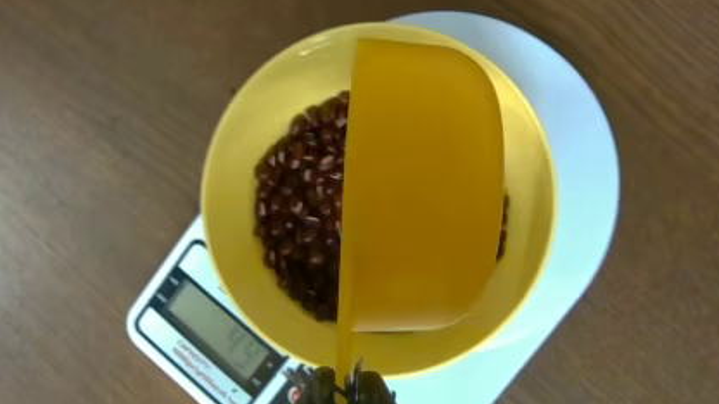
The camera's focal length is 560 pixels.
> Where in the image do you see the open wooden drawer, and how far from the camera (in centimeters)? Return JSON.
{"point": null, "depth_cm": null}
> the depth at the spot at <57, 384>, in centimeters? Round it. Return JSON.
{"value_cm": 28}
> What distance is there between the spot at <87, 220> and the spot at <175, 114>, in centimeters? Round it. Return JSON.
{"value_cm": 7}
